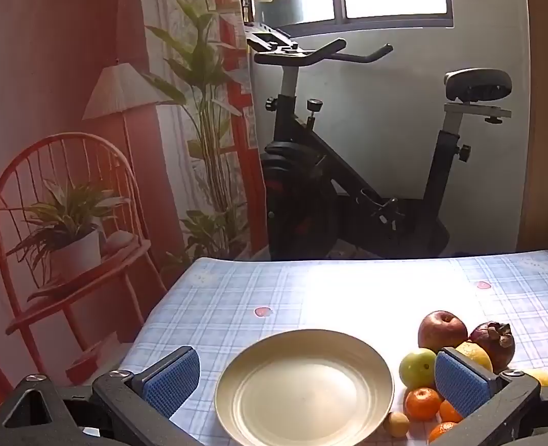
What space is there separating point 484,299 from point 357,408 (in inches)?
10.97

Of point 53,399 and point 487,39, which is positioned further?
point 487,39

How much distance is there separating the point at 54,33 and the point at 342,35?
1045mm

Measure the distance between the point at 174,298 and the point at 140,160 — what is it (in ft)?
1.526

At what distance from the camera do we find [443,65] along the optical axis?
119.3cm

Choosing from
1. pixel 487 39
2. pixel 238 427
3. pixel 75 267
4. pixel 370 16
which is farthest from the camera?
pixel 370 16

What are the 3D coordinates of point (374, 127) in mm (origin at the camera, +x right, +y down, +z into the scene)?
(386, -384, 1442)

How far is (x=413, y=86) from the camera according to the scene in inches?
50.74

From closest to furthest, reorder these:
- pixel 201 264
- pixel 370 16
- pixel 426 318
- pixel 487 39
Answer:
1. pixel 426 318
2. pixel 201 264
3. pixel 487 39
4. pixel 370 16

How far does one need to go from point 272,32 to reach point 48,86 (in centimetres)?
86.6

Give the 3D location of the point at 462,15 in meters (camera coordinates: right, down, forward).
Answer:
(0.634, -0.759, 1.090)

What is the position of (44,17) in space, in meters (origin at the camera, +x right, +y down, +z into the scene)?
(-0.521, -0.468, 0.650)

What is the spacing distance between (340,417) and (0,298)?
74.0 centimetres

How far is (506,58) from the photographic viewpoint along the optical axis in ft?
3.505

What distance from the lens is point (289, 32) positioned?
1589mm

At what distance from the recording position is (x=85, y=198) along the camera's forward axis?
831 millimetres

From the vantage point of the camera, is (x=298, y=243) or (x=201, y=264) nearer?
(x=201, y=264)

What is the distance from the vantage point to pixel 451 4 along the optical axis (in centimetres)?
109.9

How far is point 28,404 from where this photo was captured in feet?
0.249

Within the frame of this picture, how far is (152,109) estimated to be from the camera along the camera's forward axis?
3.129 ft

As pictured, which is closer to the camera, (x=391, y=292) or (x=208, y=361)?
(x=208, y=361)

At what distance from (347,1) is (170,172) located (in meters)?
1.094

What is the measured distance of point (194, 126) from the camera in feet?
3.542
